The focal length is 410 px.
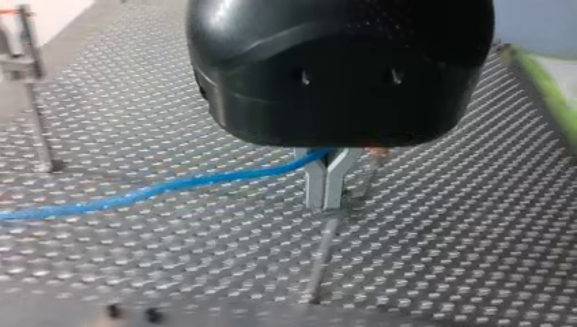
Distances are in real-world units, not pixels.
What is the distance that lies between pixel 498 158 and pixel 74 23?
692 mm

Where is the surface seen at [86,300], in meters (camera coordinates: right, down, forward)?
(-0.163, 0.102, 0.331)

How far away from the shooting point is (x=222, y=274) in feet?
1.197

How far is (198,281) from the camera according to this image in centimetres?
35.7

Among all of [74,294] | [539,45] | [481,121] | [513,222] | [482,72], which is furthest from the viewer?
[539,45]

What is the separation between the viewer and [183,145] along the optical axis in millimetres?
491

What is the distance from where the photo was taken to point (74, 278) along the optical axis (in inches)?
13.51

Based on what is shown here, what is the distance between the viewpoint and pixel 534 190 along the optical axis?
1.684ft

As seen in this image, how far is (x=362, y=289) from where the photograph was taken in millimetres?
372

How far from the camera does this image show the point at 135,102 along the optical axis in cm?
54.3

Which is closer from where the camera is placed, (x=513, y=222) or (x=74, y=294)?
(x=74, y=294)

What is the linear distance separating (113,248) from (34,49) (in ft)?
0.599

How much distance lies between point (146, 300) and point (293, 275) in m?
0.125

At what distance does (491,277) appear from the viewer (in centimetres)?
40.2

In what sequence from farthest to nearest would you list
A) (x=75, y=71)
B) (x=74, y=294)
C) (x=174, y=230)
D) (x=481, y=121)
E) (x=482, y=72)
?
(x=482, y=72), (x=481, y=121), (x=75, y=71), (x=174, y=230), (x=74, y=294)

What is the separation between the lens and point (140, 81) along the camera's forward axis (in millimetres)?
585

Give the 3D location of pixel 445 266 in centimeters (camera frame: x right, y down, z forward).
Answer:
(15.0, 9.1, 40.5)

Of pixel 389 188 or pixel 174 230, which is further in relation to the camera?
pixel 389 188

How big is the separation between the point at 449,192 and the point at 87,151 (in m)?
0.416

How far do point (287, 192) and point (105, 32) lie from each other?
1.501 ft

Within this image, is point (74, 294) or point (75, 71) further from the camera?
point (75, 71)

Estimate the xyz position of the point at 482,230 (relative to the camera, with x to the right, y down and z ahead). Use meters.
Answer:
(0.205, 0.063, 0.448)
